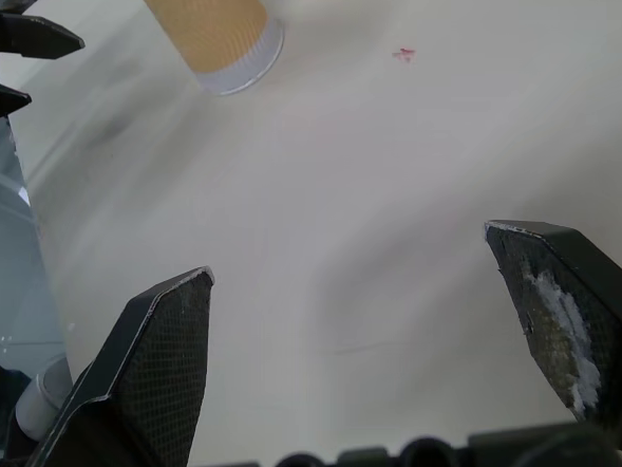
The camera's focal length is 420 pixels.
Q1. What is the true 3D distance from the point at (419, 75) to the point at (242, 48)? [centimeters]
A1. 11 centimeters

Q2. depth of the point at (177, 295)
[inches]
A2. 3 inches

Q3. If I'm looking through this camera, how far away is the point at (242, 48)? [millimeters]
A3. 259 millimeters

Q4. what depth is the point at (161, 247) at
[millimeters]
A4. 221 millimeters

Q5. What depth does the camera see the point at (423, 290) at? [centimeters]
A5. 15 centimeters

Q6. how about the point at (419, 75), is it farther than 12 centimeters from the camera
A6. Yep

